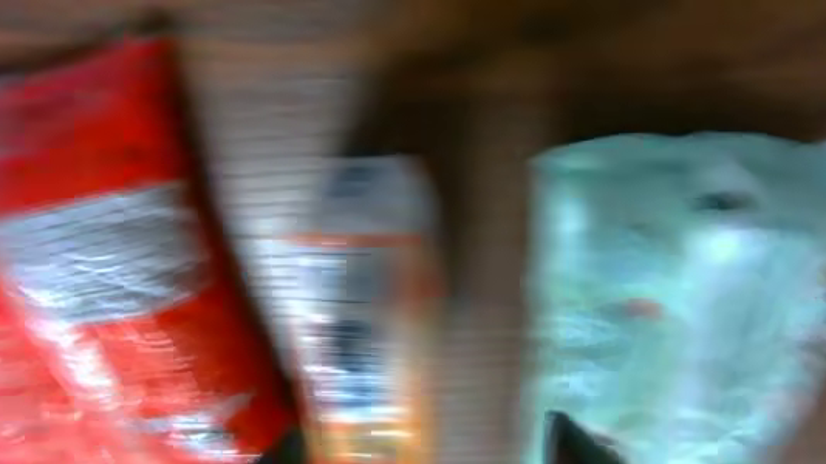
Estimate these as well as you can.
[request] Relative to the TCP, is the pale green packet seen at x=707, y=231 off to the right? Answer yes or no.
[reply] yes
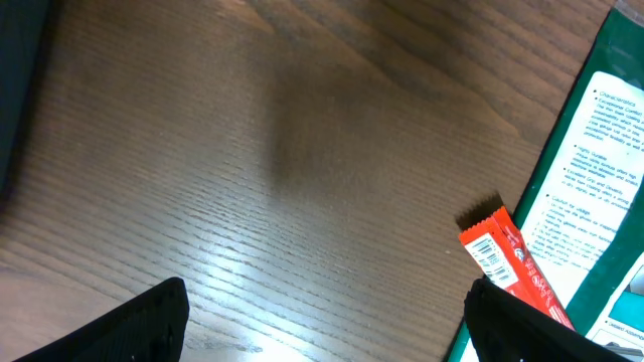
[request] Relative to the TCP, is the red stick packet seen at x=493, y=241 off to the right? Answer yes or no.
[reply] yes
